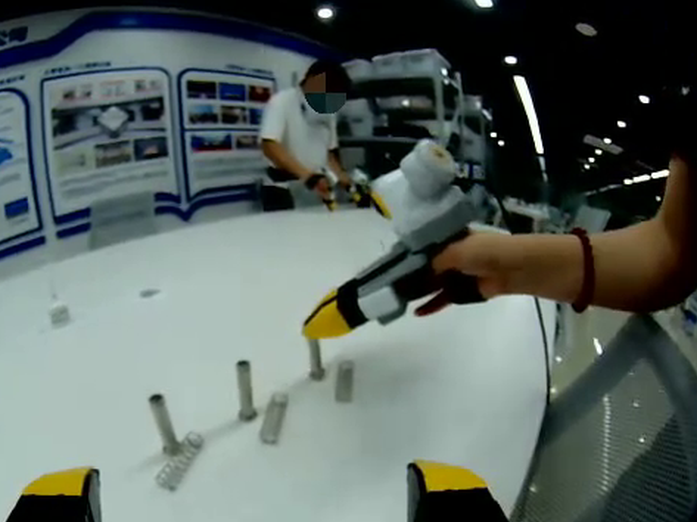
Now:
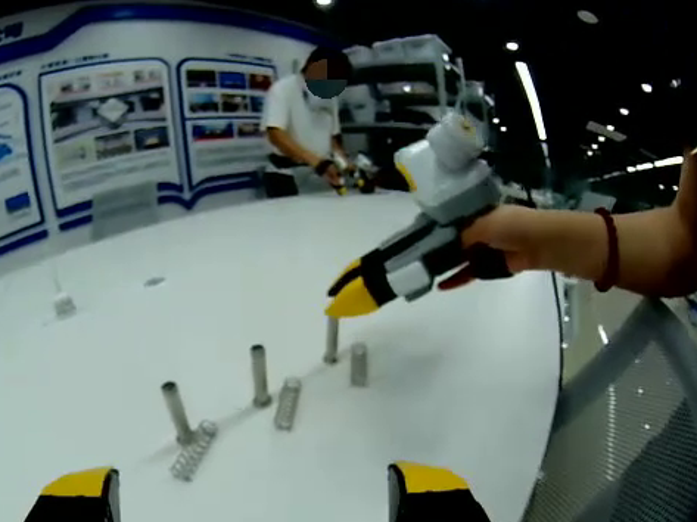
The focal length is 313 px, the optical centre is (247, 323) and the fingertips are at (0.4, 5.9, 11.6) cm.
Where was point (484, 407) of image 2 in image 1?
[466, 424]
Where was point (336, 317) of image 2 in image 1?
[315, 338]
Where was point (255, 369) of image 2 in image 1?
[241, 384]
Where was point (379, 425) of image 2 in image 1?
[364, 439]
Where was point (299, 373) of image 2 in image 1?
[286, 388]
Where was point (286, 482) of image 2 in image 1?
[270, 494]
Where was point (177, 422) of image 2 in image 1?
[164, 433]
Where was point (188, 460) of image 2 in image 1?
[173, 470]
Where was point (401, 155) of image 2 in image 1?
[376, 184]
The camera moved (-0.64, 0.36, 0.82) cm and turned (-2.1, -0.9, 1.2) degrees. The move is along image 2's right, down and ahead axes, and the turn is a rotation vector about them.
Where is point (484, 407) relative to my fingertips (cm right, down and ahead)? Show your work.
Match in image 1: (466, 424)
Lens distortion: too large to triangulate
Estimated depth ≈ 21.9 cm
Right of the camera ≈ 21.7 cm
Down from the camera ≈ 7.8 cm
Offset = (right, down, depth) − fingertips = (21.7, 7.8, 21.9) − (0.4, 5.9, 11.6) = (21.3, 1.9, 10.3) cm
Would closing now pinch that exact spot? no
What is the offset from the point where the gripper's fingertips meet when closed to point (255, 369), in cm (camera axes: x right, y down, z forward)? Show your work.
Match in image 1: (241, 384)
Lens distortion: small
Corrected for the turn = (241, 384) rotated by (2.1, 0.9, -1.2) degrees = (247, 372)
Shift in x = 247 − 255 = -8 px, too small to triangulate
Estimated depth ≈ 24.6 cm
Right of the camera = (x − centre x) × depth / focal length = (255 − 247) × 24.6 / 313 = 0.6 cm
Down from the camera = (y − centre y) × depth / focal length = (369 − 323) × 24.6 / 313 = 3.6 cm
Offset = (right, down, depth) − fingertips = (0.6, 3.6, 24.6) − (0.4, 5.9, 11.6) = (0.2, -2.3, 13.0) cm
Would closing now pinch that exact spot? no
